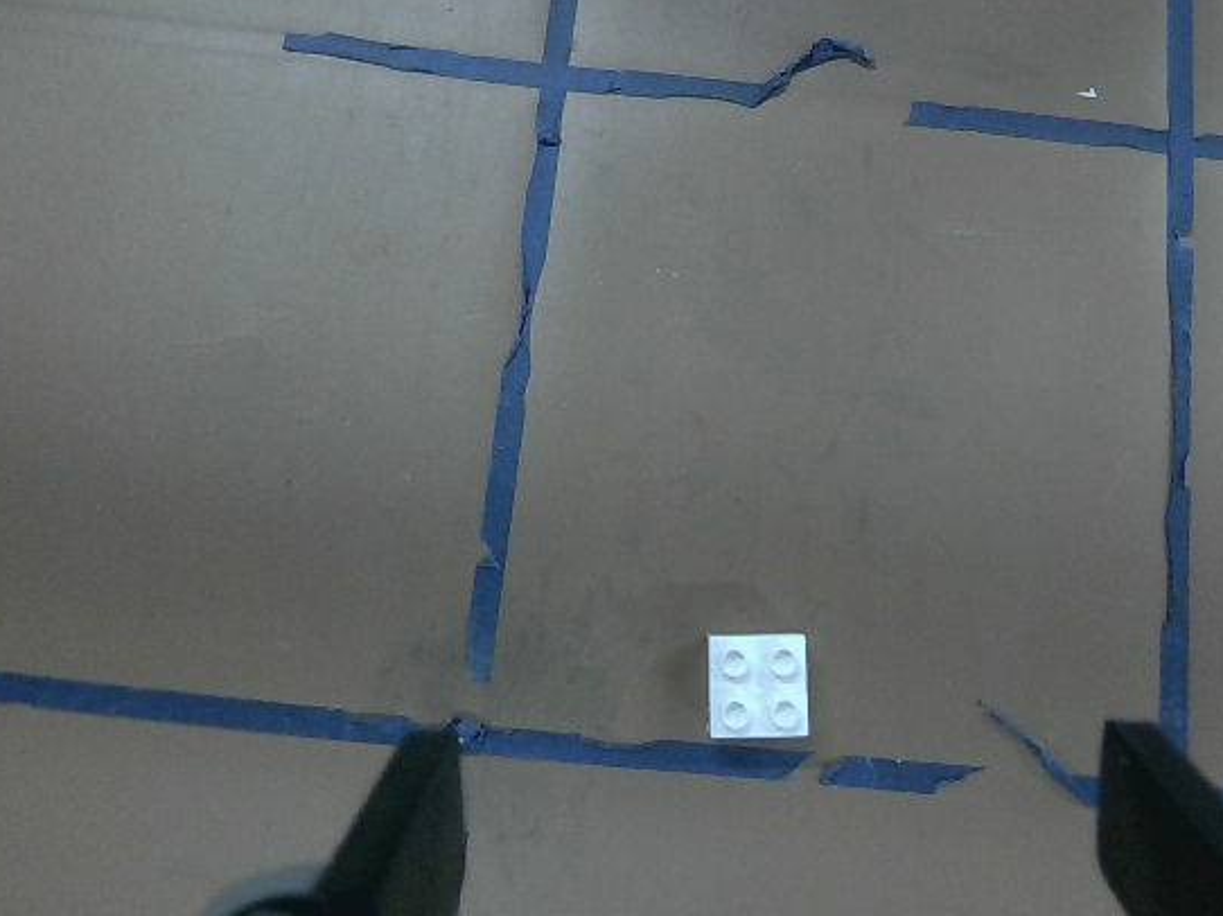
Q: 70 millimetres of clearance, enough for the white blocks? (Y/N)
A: Y
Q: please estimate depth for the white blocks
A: Roughly 337 millimetres
